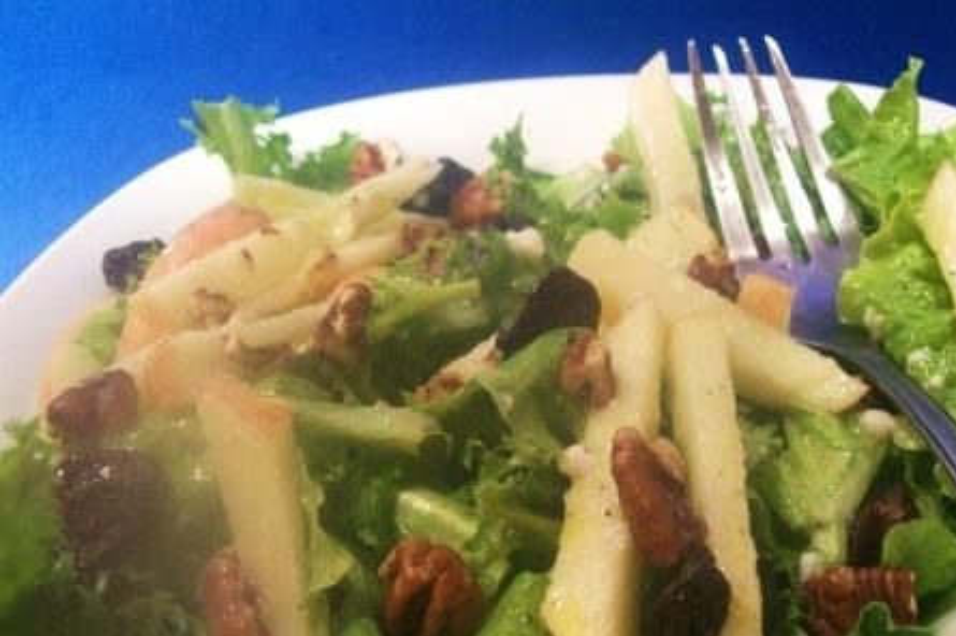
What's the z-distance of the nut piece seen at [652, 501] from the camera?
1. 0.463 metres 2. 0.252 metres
2.
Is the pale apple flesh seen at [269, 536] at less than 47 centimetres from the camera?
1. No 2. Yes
2.
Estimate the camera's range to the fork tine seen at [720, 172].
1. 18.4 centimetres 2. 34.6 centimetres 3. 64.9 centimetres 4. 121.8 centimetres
2.
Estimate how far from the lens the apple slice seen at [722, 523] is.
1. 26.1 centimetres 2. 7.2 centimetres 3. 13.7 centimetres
1.
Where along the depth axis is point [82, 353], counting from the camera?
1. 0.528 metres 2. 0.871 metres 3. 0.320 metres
3.
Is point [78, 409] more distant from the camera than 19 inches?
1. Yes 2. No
2.
